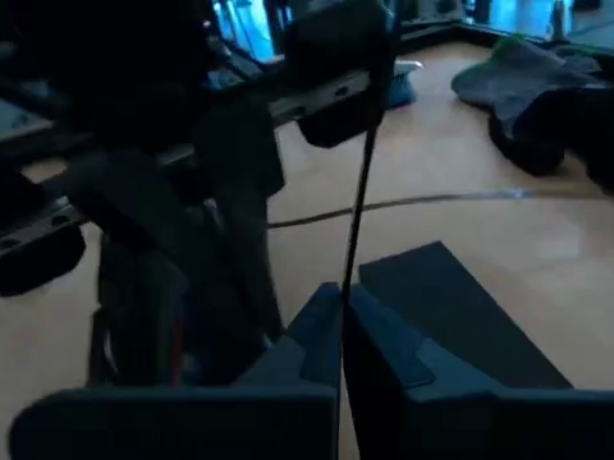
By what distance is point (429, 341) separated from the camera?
74 millimetres

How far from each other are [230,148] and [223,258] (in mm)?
41

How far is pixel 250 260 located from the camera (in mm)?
148

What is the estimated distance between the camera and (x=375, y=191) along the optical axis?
338 mm

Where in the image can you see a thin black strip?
[358, 203]

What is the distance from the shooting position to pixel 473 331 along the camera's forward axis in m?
0.201

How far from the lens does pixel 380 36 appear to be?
15.4 centimetres

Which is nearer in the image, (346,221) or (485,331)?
(485,331)

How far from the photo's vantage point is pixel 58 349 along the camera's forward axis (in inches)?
9.42

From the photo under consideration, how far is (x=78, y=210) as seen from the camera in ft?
0.503

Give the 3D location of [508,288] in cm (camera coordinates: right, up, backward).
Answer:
(11.0, -3.2, -22.8)

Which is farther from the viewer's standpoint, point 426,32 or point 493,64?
point 426,32

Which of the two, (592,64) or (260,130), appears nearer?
(260,130)

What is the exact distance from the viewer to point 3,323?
264 millimetres

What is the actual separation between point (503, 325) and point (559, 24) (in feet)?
1.445

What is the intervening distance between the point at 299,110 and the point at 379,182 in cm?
17.9

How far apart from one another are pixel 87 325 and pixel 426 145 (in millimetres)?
304

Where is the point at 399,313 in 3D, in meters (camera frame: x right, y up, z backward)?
(0.048, -0.043, -0.215)
